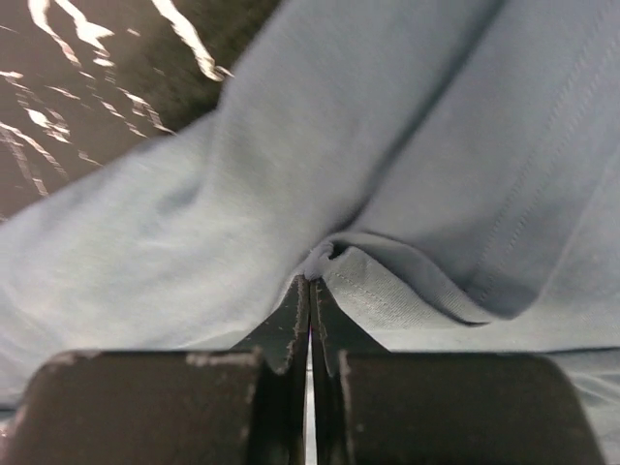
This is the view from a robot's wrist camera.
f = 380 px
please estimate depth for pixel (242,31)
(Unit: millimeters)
~133 mm.
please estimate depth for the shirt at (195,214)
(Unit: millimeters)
~166 mm.
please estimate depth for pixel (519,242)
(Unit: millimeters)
~131 mm.
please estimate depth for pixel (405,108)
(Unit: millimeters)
~122 mm.
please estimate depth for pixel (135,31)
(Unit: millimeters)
~143 mm.
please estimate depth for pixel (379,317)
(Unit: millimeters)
~167 mm.
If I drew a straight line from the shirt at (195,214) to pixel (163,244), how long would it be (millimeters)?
~39 mm.
